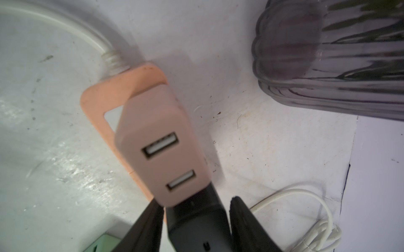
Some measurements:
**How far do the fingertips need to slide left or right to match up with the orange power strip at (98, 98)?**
Left 5.2 centimetres.

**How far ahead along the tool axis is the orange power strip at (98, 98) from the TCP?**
1.0 centimetres.

